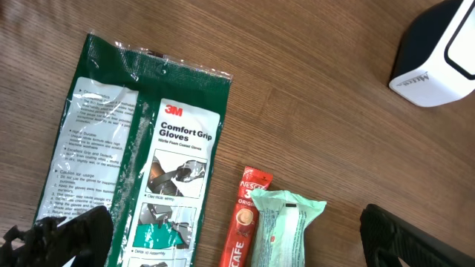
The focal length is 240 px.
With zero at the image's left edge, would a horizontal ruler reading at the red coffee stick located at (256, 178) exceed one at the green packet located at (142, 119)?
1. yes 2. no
1. yes
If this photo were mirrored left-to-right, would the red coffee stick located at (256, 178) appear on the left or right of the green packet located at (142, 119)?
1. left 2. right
1. left
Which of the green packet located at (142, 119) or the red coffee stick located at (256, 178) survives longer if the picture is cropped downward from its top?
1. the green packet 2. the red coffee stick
2. the red coffee stick
